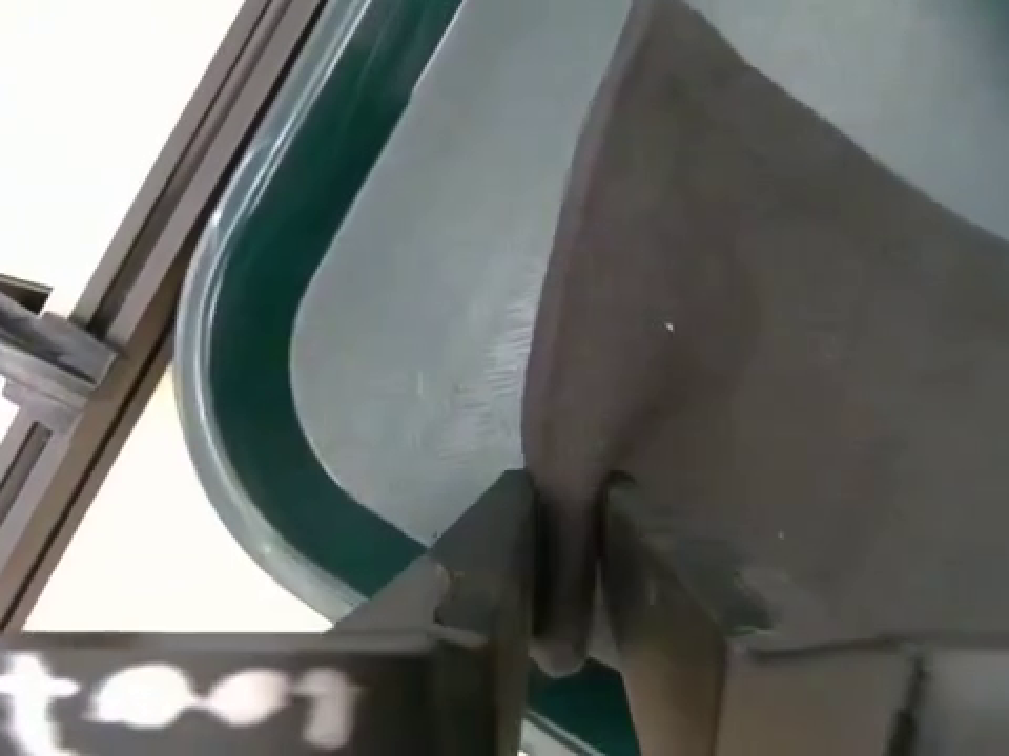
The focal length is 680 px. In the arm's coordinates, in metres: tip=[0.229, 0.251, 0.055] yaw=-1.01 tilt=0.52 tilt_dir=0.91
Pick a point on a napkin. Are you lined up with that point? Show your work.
Napkin: pixel (843, 360)
Spot straight below the gripper: (572, 503)
Error right in the image ~ 0.056 m
Error up in the image ~ 0.030 m
Image right, in the arm's axes = (cos(yaw), sin(yaw)) = (cos(-1.01), sin(-1.01)) = (0.532, -0.847)
Image up, in the arm's axes = (-sin(yaw), cos(yaw)) = (0.847, 0.532)
Move = error right * image right + error up * image up = 0.056 * (0.532, -0.847) + 0.030 * (0.847, 0.532) = (0.055, -0.031) m
Target = tip + move = (0.229, 0.251) + (0.055, -0.031) = (0.284, 0.220) m
Distance to move = sqrt(0.055**2 + (-0.031)**2) = 0.063 m
Lined up (within 0.02 m)? 0.063 >= 0.02, so no
